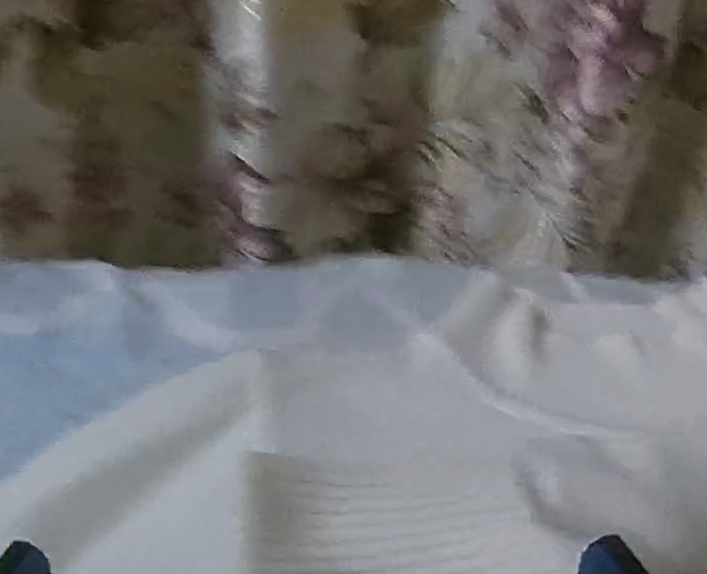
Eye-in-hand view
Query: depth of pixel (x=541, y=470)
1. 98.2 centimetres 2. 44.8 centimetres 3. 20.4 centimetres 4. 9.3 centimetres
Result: 3
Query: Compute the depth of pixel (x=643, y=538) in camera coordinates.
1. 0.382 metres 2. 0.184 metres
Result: 2
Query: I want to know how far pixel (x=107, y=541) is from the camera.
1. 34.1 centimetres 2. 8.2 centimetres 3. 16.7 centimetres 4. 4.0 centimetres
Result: 3
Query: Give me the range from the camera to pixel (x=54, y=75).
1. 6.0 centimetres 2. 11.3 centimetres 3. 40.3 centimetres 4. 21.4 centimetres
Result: 3
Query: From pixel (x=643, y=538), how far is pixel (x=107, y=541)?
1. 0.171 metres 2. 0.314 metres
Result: 1
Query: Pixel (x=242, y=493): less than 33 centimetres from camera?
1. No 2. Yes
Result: 2
